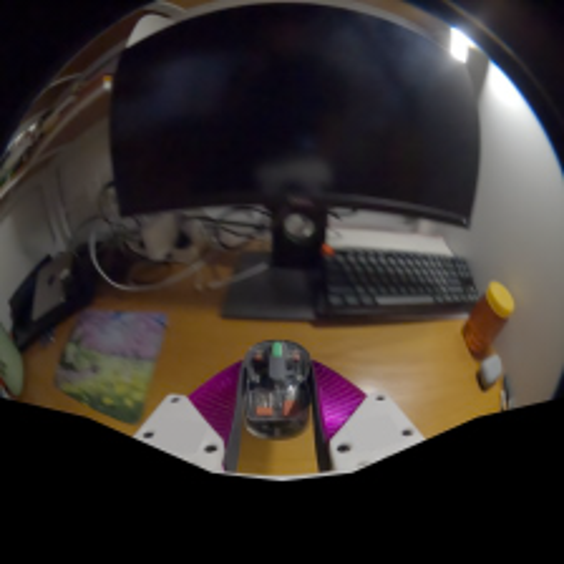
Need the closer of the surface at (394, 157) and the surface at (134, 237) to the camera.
the surface at (394, 157)

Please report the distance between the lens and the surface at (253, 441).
roughly 205 mm

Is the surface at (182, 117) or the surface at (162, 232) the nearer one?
the surface at (182, 117)

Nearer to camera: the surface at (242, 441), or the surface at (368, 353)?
the surface at (242, 441)

